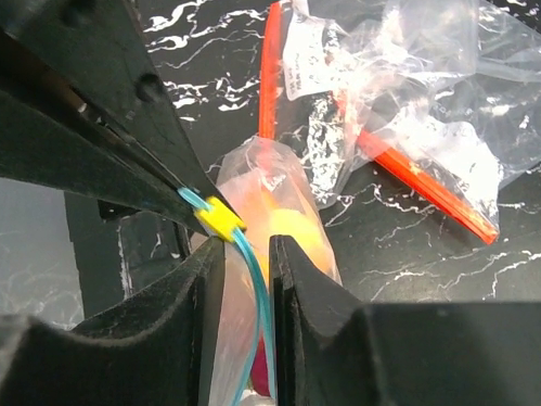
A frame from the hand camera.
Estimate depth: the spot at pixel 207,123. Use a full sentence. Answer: The camera's distance to the spot at pixel 207,123 comes out to 0.489 meters.
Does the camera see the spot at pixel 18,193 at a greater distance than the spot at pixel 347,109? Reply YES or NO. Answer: YES.
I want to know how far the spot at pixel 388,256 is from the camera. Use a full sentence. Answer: From the lens, the spot at pixel 388,256 is about 0.409 meters away.
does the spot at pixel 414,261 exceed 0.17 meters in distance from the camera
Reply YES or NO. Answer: YES.
